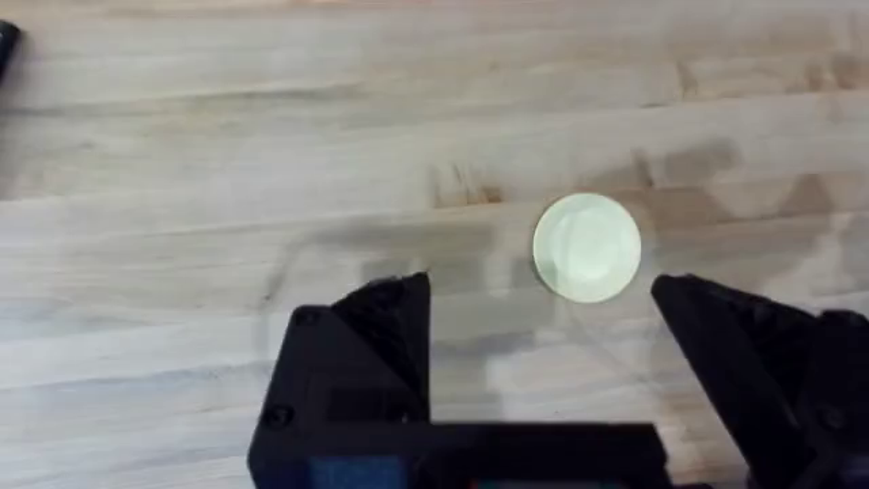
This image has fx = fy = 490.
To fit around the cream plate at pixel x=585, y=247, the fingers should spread 12 centimetres.
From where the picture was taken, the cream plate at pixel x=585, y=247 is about 52 centimetres away.
